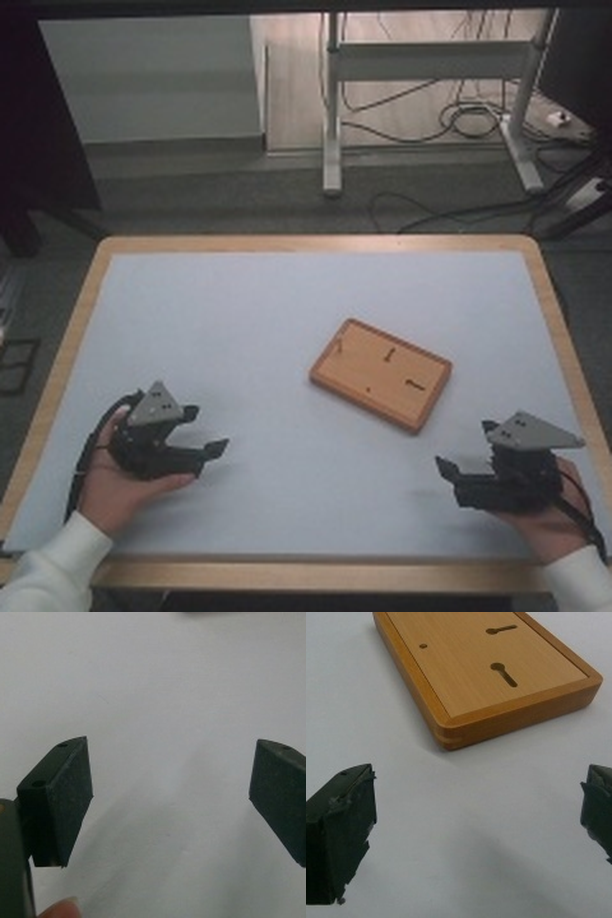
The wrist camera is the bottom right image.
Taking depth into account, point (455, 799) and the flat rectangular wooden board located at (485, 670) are 9.3 cm apart.
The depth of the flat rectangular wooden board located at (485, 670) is 18.9 cm.
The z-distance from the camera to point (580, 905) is 12.6 cm.
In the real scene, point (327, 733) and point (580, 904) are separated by 17.5 cm, point to point.
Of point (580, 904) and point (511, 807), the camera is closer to point (580, 904).
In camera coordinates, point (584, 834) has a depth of 14.6 cm.
